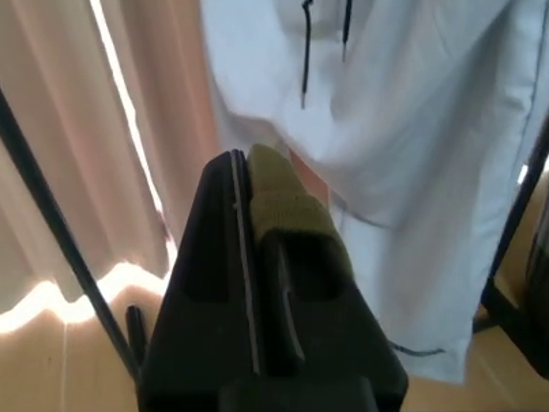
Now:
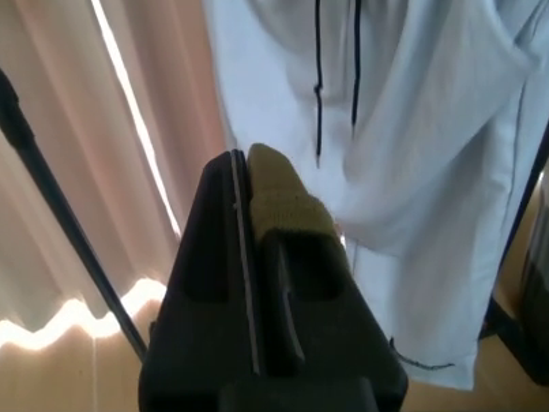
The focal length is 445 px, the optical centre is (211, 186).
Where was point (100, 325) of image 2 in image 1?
[72, 309]
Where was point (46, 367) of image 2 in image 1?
[13, 352]
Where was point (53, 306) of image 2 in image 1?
[24, 288]
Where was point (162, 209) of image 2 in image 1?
[144, 184]
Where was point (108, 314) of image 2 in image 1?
[82, 298]
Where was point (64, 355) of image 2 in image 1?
[33, 340]
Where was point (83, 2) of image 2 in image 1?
out of view
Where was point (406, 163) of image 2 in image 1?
[415, 81]
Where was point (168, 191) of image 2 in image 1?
[148, 160]
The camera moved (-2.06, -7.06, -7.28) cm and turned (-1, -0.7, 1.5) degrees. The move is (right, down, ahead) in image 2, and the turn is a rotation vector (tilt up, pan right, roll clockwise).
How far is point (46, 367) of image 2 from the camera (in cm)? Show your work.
Match in image 1: (13, 352)
Lens distortion: small
Without the rotation = (13, 352) rotated by (1, 0.7, -1.5) degrees = (25, 347)
Disparity in x = 25 − 46 = -21 px
Pixels from centre = 25 − 211 = -186 px
Depth = (focal length × move right − pixels from centre × move ahead) / disparity = (445 × (-2.06) − (-186) × (-7.28)) / (-21) = (-916.7 − 1354.08) / (-21) = -2270.78 / (-21) = 108.1 cm
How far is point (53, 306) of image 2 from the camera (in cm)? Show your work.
Match in image 1: (24, 288)
Lens distortion: small
Without the rotation = (24, 288) rotated by (1, 0.7, -1.5) degrees = (34, 284)
Disparity in y = 284 − 306 = -22 px
Pixels from centre = 284 − 186 = 98 px
Depth = (focal length × move down − pixels from centre × move ahead) / disparity = (445 × (-7.06) − 98 × (-7.28)) / (-22) = (-3141.7 − (-713.44)) / (-22) = -2428.26 / (-22) = 110.4 cm
